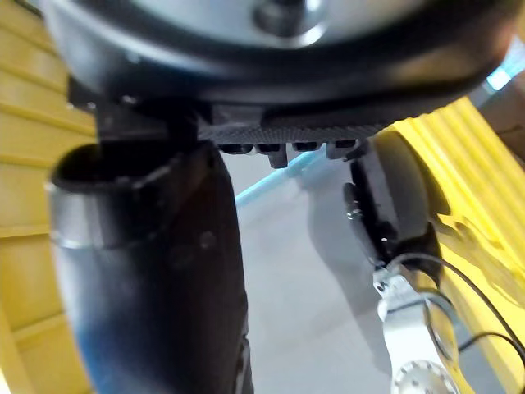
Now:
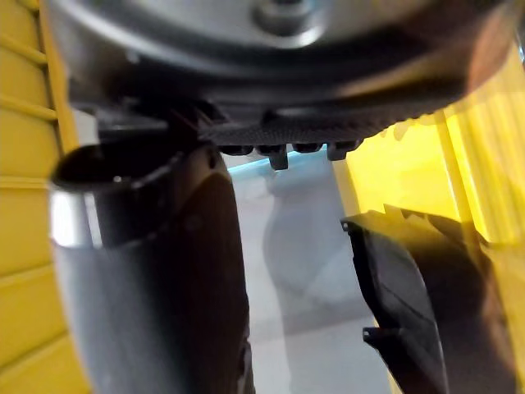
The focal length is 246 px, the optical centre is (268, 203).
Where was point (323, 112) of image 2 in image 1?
on the gripper
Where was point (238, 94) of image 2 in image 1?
on the gripper
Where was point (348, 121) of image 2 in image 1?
on the gripper
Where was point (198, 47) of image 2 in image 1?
on the gripper
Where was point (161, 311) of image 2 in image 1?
on the gripper
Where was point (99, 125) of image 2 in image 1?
on the gripper
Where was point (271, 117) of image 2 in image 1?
on the gripper
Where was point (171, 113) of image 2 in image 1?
on the gripper
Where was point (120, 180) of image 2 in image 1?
on the gripper
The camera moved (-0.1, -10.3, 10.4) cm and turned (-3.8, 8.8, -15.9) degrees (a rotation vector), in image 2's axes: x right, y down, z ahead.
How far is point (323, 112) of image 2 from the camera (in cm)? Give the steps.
Same point in image 1: it moves with the camera, so can't triangulate
Depth by eye ≈ 6.1 cm
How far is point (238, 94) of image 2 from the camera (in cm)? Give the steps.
Same point in image 1: it moves with the camera, so can't triangulate
Depth by eye ≈ 5.4 cm
